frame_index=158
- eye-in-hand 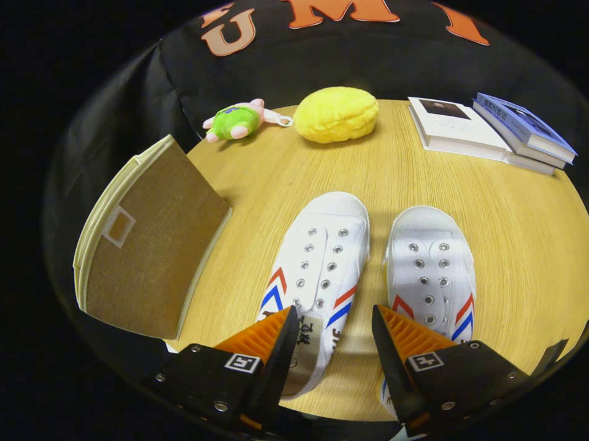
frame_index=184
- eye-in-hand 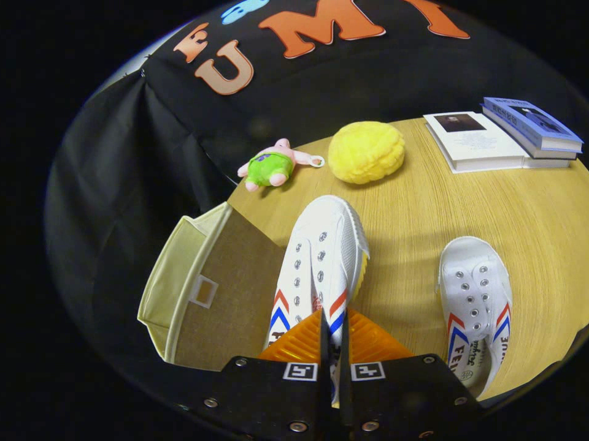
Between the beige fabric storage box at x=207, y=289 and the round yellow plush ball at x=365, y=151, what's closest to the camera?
beige fabric storage box
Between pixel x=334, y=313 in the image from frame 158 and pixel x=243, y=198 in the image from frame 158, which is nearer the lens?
pixel x=334, y=313 in the image from frame 158
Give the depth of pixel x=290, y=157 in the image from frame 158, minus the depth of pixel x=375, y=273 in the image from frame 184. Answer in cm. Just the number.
12.5
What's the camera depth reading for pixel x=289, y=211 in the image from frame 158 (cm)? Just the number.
29.4
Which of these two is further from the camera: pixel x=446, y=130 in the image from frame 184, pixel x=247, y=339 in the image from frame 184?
pixel x=446, y=130 in the image from frame 184
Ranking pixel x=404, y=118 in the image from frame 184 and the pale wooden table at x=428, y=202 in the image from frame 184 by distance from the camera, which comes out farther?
pixel x=404, y=118 in the image from frame 184
